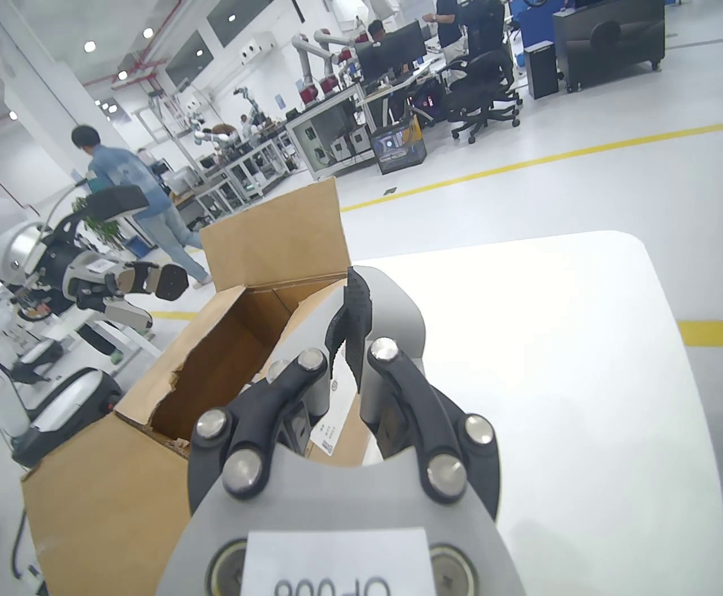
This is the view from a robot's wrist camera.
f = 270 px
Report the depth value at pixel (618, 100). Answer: Approximately 2.0 meters.
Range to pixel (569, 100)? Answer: Approximately 2.4 meters.
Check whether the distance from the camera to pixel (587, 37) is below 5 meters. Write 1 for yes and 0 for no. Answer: 1
